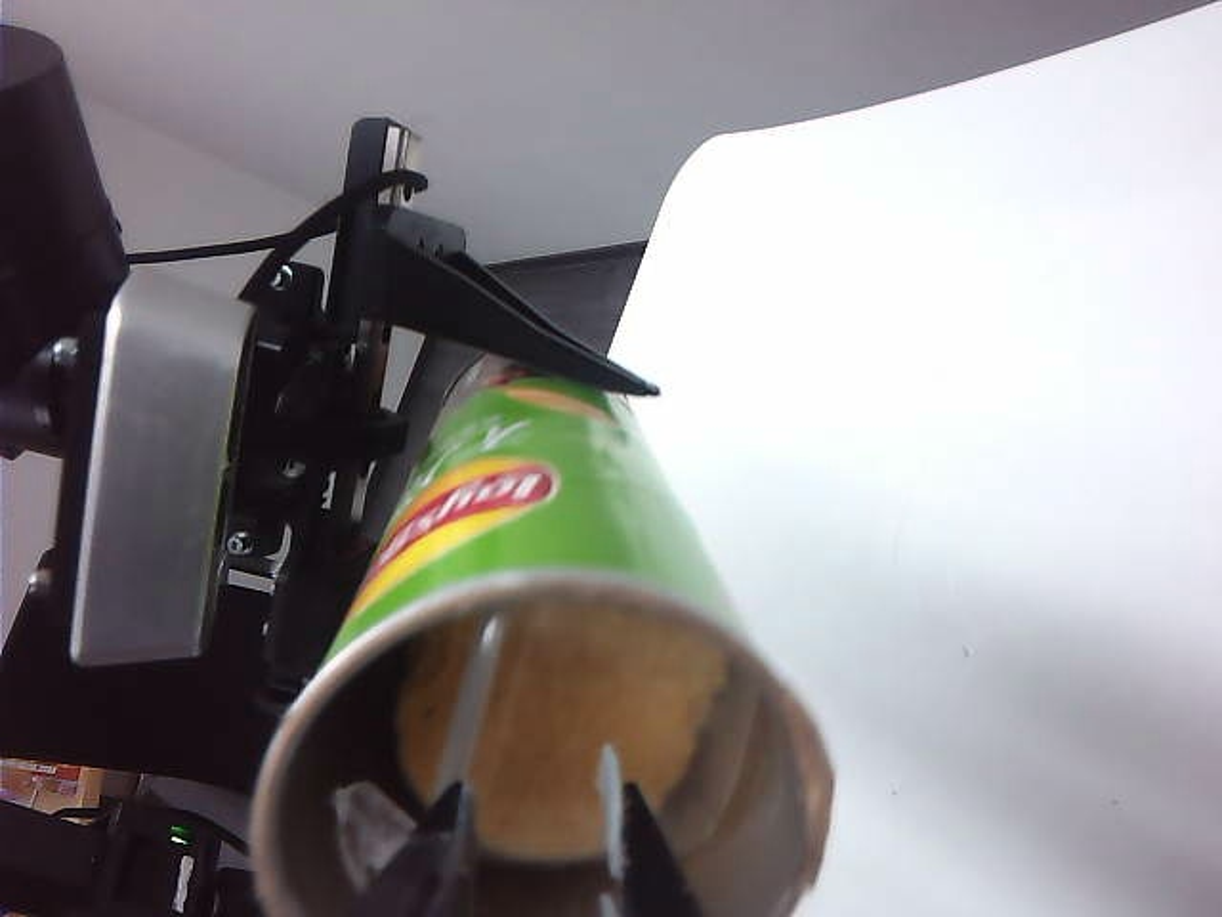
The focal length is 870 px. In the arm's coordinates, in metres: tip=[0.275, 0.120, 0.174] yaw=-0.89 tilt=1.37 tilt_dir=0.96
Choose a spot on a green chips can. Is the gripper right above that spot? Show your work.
Green chips can: at (480, 717)
Going straight down, the gripper lands at: (817, 862)
Error right in the picture ≈ -0.033 m
Error up in the picture ≈ 0.021 m
Picture right, in the arm's axes = (cos(yaw), sin(yaw)) = (cos(-0.89), sin(-0.89)) = (0.629, -0.777)
Picture up, in the arm's axes = (-sin(yaw), cos(yaw)) = (0.777, 0.629)
Move = error right · picture right + error up · picture up = -0.033 · (0.629, -0.777) + 0.021 · (0.777, 0.629) = (-0.004, 0.039) m
New position = tip + move = (0.275, 0.120) + (-0.004, 0.039) = (0.271, 0.159) m
Length of the move = √((-0.004)² + 0.039²) = 0.039 m
Lined up (within 0.02 m)? 0.039 ≥ 0.02, so no
